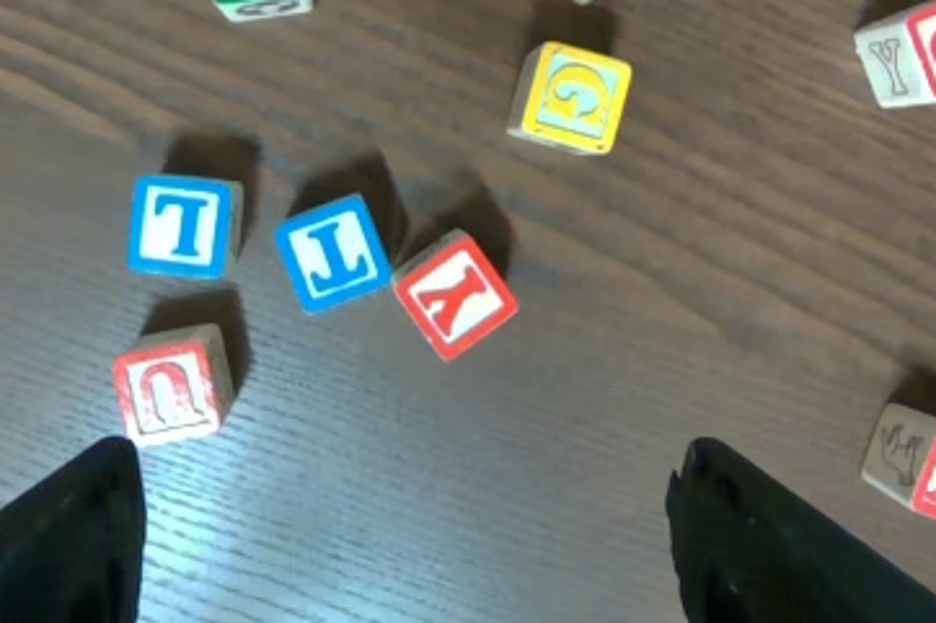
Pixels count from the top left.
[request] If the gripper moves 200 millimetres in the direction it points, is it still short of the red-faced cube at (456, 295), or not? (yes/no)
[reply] no
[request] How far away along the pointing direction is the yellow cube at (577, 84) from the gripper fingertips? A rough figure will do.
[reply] about 18 centimetres
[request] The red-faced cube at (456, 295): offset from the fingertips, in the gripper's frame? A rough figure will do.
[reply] right: 2 centimetres, down: 8 centimetres, forward: 16 centimetres
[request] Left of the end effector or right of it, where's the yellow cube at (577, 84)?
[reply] right
